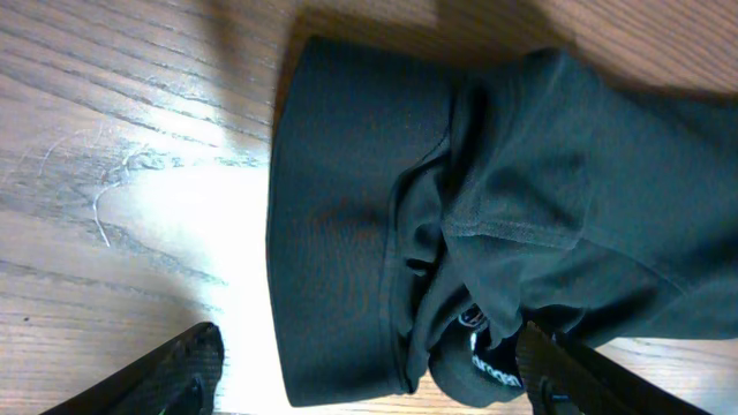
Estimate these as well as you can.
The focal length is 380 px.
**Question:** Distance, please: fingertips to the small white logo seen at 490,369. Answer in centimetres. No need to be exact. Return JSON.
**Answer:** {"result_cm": 14}

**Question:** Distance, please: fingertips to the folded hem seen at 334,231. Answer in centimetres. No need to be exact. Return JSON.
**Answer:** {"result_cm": 8}

